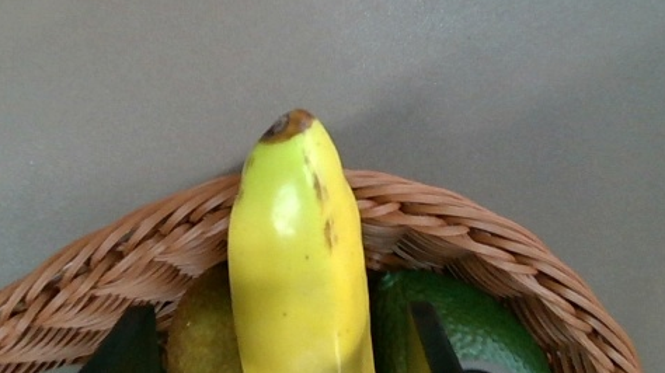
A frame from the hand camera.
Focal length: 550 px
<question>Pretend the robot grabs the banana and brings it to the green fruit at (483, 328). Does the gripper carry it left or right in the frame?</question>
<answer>right</answer>
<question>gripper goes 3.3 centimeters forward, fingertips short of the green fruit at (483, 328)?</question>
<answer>nope</answer>
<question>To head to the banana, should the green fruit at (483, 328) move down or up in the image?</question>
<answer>up</answer>
